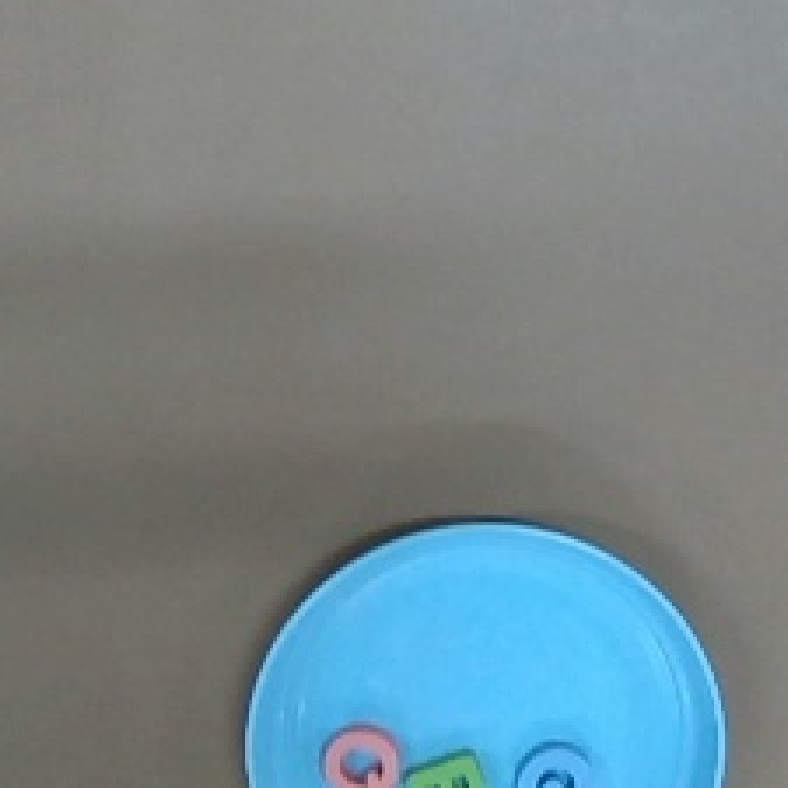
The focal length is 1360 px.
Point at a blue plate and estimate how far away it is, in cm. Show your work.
Location: (485, 695)
Opposite edges: (246, 747), (726, 747)
Apparent size = 726 - 246 = 480 px
Real size ≈ 19.9 cm
Depth = focal length × real size / apparent size = 1360 × 19.9 / 480 = 56.4 cm
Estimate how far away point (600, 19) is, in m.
0.535
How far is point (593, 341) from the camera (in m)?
0.556
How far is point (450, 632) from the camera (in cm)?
57.1
